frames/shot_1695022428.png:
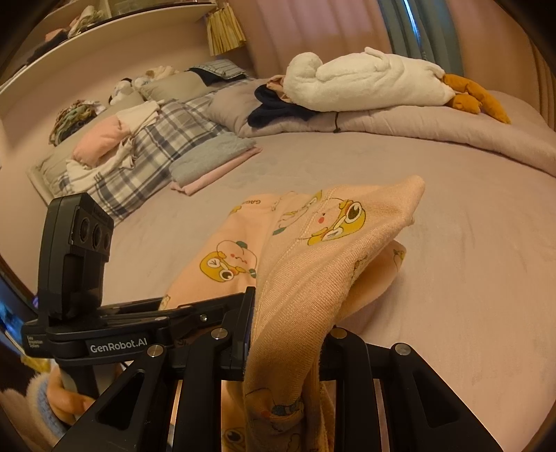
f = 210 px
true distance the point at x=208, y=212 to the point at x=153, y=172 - 16 inches
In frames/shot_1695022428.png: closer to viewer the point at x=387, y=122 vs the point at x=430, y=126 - the point at x=430, y=126
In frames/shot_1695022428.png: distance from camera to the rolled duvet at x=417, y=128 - 16 inches
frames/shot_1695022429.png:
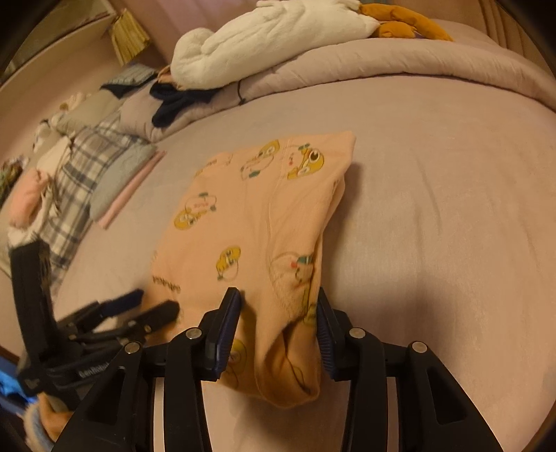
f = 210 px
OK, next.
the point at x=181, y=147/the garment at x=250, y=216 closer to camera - the garment at x=250, y=216
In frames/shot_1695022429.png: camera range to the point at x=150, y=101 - 24 inches
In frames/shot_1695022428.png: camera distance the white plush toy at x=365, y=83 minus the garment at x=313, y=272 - 13 inches
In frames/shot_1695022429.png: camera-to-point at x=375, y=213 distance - 6 inches
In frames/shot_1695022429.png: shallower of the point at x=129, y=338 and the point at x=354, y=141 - the point at x=129, y=338
